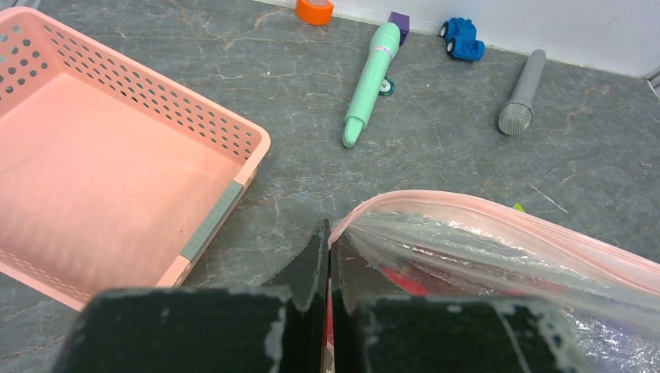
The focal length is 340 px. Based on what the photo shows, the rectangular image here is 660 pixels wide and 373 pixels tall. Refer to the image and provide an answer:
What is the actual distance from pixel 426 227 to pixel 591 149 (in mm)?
573

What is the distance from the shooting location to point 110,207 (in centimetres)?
34.7

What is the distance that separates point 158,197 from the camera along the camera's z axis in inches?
14.30

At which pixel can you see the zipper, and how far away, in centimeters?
(498, 214), 15.7 centimeters

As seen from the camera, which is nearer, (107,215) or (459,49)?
(107,215)

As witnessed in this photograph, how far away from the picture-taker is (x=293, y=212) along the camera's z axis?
39.4 centimetres

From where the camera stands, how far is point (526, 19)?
1.995 feet

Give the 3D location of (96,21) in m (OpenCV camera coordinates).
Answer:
(-0.323, -0.225, 0.450)

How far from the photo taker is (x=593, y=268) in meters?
0.157

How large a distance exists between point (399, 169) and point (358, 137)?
71 mm

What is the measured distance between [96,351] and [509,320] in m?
0.038

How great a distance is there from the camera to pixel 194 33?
47.9 centimetres

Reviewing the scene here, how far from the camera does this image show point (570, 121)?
59.0 cm

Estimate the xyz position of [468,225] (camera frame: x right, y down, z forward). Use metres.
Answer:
(0.063, 0.018, 0.159)

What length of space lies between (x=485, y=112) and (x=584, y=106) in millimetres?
232

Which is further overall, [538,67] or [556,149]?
[538,67]

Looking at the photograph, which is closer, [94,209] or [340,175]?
[94,209]

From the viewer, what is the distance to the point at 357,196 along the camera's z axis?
42.3cm
